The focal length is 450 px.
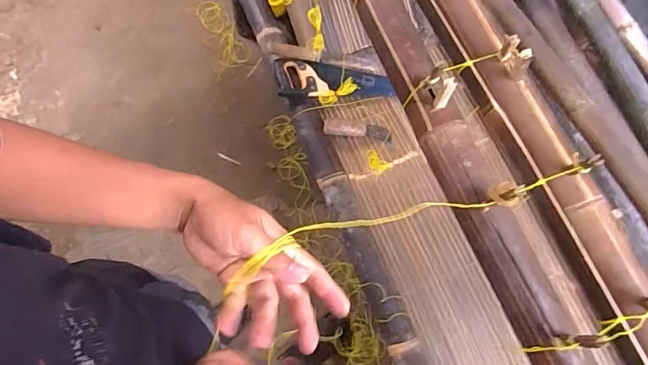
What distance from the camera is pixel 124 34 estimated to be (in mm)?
1673

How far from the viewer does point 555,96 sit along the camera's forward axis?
45.86 inches

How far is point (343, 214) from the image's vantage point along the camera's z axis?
116.5cm

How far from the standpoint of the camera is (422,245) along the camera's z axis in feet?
3.72

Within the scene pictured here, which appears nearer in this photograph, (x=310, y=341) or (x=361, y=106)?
(x=310, y=341)

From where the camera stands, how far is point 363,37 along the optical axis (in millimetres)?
1339

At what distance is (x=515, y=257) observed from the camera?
0.58 metres

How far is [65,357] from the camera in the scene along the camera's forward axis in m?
0.31

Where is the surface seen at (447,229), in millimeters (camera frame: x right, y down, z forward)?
(314, 120, 1147)

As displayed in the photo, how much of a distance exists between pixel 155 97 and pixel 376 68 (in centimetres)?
84.8

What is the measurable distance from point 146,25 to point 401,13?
4.303 ft

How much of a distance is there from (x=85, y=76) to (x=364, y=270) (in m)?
1.26

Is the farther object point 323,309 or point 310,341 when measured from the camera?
point 323,309

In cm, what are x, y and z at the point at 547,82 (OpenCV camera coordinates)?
(58.3, -26.1, 117.7)

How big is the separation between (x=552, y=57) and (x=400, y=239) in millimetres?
647

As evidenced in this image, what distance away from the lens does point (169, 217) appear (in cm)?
41.0

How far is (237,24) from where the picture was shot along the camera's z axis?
5.775 ft

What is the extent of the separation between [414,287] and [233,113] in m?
0.92

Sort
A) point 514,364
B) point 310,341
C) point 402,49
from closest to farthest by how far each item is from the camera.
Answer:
point 310,341 < point 402,49 < point 514,364

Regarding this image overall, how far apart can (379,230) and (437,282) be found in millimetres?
191

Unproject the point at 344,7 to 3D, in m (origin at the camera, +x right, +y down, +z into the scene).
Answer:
(0.057, -0.503, 1.296)

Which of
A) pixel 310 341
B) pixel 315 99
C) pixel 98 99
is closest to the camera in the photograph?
pixel 310 341

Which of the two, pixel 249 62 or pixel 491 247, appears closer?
pixel 491 247
